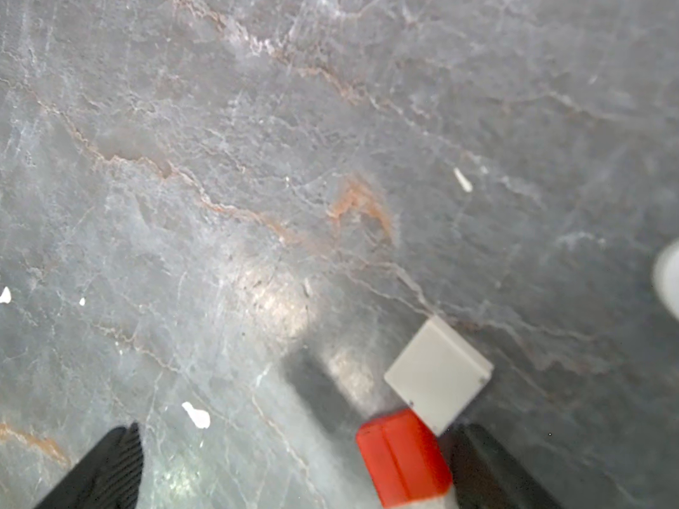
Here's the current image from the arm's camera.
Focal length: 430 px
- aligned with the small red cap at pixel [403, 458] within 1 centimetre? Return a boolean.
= false
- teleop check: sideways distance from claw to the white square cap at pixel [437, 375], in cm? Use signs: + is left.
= -3.1
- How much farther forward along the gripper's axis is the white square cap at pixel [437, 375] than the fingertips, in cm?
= 0.9
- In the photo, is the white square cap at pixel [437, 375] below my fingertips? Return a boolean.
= false
